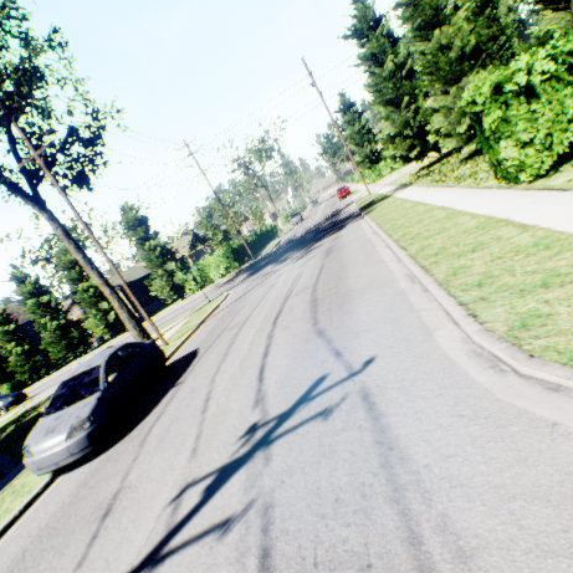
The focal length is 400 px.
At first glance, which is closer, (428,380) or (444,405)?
(444,405)

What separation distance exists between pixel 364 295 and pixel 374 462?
5.51 metres

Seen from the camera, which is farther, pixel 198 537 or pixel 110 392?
pixel 110 392

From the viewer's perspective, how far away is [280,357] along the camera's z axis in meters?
8.03

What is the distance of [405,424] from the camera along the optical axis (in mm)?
3951

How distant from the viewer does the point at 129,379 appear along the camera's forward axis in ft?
33.5

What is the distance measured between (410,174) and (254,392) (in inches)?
1165

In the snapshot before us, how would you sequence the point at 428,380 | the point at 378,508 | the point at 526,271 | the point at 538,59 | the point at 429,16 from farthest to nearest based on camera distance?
the point at 429,16 → the point at 538,59 → the point at 526,271 → the point at 428,380 → the point at 378,508

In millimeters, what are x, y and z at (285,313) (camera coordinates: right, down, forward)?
(-15, 811, 11322)

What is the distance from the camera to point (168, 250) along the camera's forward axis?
39.9m

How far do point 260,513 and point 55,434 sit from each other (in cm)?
644

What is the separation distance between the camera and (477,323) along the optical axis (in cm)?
483

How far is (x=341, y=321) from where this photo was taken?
318 inches

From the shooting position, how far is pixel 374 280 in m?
9.59

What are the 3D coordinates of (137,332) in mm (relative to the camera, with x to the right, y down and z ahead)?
(-7875, 2503, 21241)

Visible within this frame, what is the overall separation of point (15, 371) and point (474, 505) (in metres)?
55.2

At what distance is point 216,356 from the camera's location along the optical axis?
435 inches

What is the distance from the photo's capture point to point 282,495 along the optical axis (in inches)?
156

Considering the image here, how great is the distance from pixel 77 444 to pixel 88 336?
131 ft

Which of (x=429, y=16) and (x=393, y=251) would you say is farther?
(x=429, y=16)

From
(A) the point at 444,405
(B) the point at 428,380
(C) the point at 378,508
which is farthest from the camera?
(B) the point at 428,380

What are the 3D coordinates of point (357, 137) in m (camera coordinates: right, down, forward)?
(9.52, -19.64, 53.64)

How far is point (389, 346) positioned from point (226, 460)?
282 centimetres
